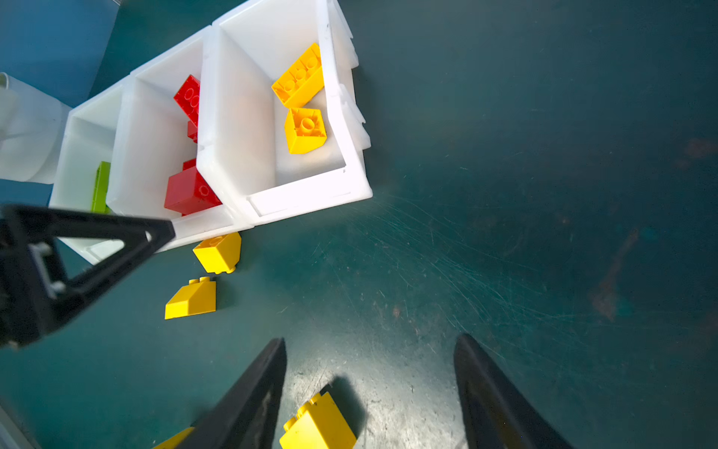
Q: Please identify which of the spot at pixel (155, 40) and the yellow lego at (318, 424) is nearest the camera.
1: the yellow lego at (318, 424)
2: the spot at pixel (155, 40)
A: 1
Q: Verify: the spot at pixel (356, 329) has smaller depth from the camera than the spot at pixel (541, 301).
1: No
2: Yes
A: 1
Q: what's the real distance the spot at pixel (588, 219) to the yellow lego at (318, 424)
1: 106.0 cm
2: 38.4 cm
3: 63.8 cm
4: 23.1 cm
A: 4
Q: From the camera's point of view, how much farther is the spot at pixel (539, 31) than the spot at pixel (588, 219)?
1: 1.8 cm
2: 1.3 cm
3: 2.6 cm
4: 3.7 cm
A: 4
Q: From the camera, how far is the spot at pixel (486, 192)?
1: 19.7 cm
2: 5.8 cm
3: 10.7 cm
A: 1
Q: What is the depth value of the spot at pixel (543, 306)?
1: 17.0 cm
2: 38.2 cm
3: 25.4 cm
A: 1
